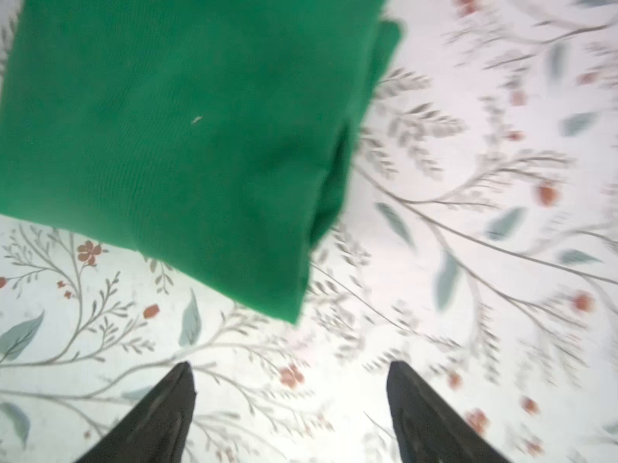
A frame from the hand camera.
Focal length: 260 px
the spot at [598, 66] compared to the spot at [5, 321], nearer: The spot at [5, 321].
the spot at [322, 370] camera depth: 16.3 centimeters.
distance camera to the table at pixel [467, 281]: 17.5 centimeters.
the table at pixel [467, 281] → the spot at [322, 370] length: 10.8 centimeters.
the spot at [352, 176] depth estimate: 16.2 centimeters.
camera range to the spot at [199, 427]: 15.4 centimeters.
